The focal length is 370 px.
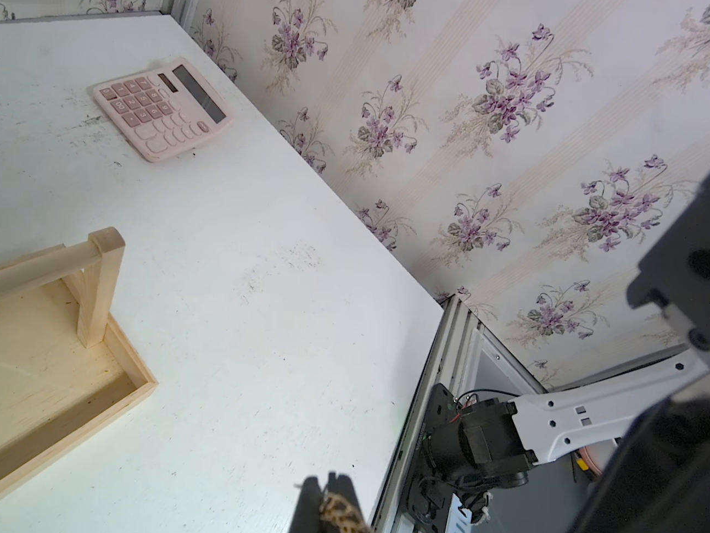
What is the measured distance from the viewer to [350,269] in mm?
607

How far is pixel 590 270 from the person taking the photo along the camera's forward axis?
2.131 feet

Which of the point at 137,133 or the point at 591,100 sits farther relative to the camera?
the point at 591,100

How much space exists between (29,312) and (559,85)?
68.0 cm

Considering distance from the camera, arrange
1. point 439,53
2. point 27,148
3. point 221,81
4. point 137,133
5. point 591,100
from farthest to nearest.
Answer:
point 221,81 → point 439,53 → point 591,100 → point 137,133 → point 27,148

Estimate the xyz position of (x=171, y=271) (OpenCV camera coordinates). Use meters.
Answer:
(-0.212, 0.006, 0.411)

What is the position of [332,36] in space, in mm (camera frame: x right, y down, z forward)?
(-40, -355, 627)

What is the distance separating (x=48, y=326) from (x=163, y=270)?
0.121 meters

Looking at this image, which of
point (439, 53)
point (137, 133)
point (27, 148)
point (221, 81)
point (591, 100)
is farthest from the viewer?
point (221, 81)

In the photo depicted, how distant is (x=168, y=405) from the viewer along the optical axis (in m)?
0.341

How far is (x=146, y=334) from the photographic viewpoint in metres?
0.361

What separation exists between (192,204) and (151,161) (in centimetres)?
7.1

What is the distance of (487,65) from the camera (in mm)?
570

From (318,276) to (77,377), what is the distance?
0.321 metres

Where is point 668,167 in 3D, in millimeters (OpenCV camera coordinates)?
(428, -126, 547)

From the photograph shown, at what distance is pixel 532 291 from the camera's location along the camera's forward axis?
70.3 centimetres

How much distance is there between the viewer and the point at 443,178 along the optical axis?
0.669 m

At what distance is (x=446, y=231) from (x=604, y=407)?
1.301 ft

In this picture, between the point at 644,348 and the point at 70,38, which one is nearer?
the point at 70,38

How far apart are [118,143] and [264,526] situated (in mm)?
449

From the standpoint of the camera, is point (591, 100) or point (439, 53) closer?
point (591, 100)

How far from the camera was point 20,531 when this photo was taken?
241 mm

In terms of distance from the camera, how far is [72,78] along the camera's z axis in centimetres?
45.9
